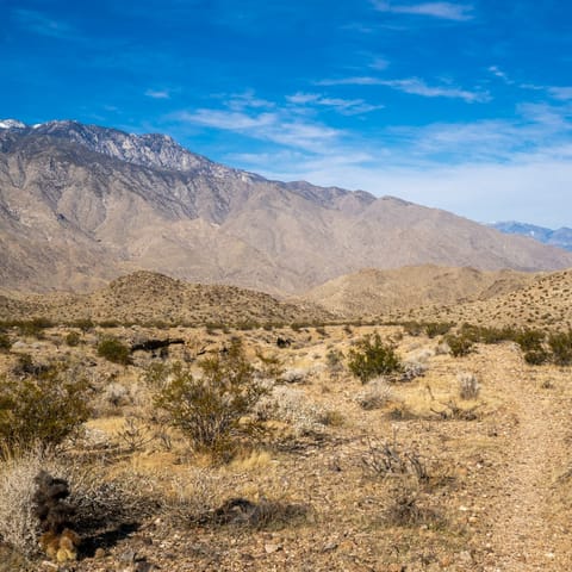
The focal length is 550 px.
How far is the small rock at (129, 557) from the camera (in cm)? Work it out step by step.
Edges: (120, 556), (135, 556)
Real size ≈ 17.4 cm
Apparent size = 135 - 120 = 15 px
Depth = focal length · real size / apparent size = 550 · 17.4 / 15 = 638.0 cm
